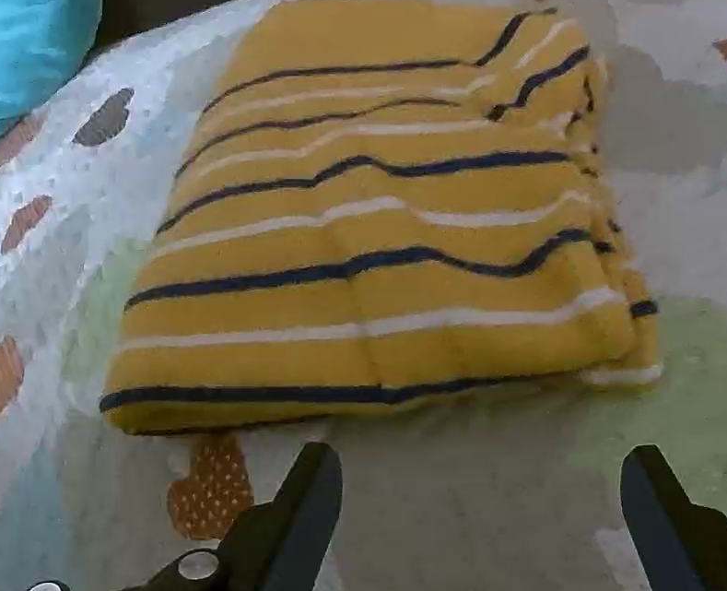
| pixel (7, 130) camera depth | 54 cm |
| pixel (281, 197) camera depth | 21 cm |
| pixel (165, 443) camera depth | 22 cm |
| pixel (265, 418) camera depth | 20 cm |
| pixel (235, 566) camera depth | 8 cm |
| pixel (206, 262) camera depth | 21 cm |
